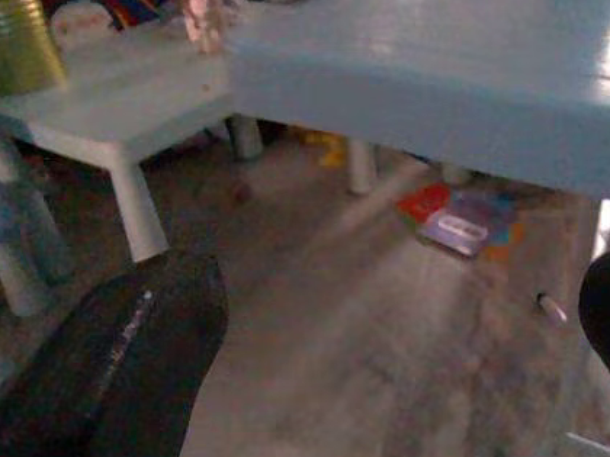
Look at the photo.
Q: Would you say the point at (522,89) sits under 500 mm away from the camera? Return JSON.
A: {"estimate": true}
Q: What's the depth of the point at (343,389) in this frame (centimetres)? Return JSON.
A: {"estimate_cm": 103.0}
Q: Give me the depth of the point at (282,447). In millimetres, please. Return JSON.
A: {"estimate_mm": 956}
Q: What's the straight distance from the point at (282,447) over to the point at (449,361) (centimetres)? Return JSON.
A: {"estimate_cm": 33.3}
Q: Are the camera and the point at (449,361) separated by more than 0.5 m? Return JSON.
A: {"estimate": true}
